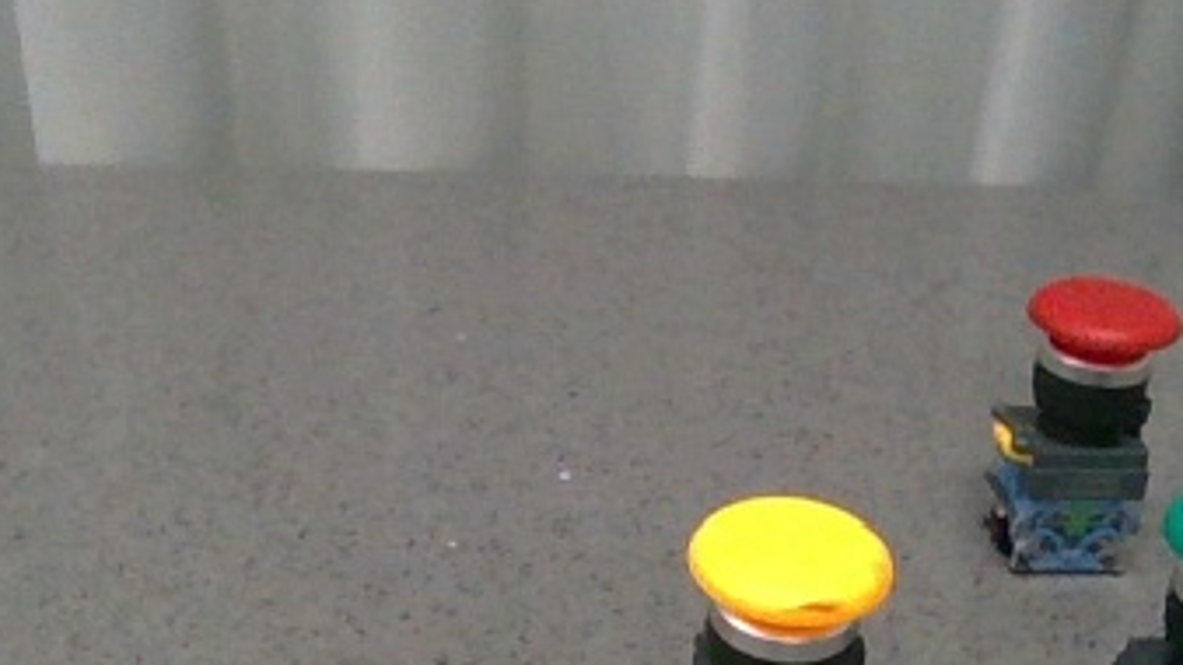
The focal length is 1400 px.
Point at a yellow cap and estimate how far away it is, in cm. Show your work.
Location: (792, 565)
Opposite edges: (691, 567), (890, 567)
Apparent size = 890 - 691 = 199 px
Physical size ~ 3.7 cm
Depth = focal length * physical size / apparent size = 1400 * 3.7 / 199 = 26.0 cm
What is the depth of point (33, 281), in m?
0.558
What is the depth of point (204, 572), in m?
0.380
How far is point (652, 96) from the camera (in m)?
0.664
